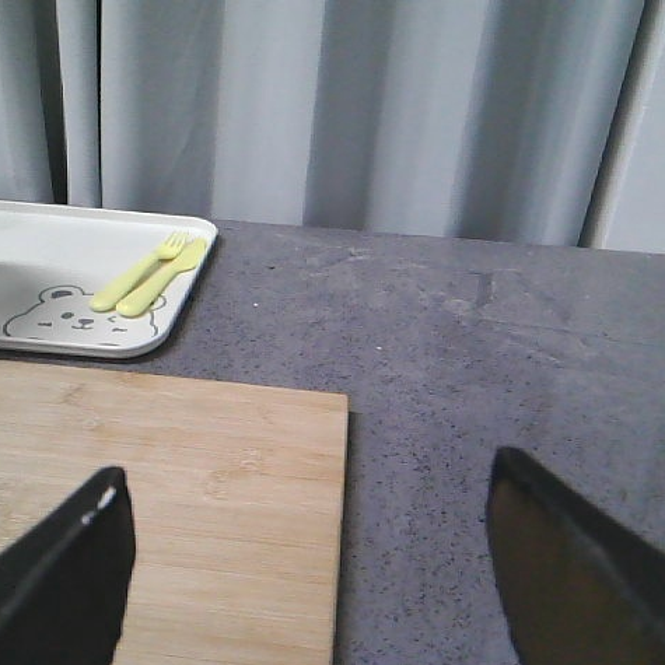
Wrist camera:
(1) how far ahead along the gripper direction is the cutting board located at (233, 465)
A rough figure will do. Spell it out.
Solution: nine inches
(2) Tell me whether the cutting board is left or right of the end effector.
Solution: left
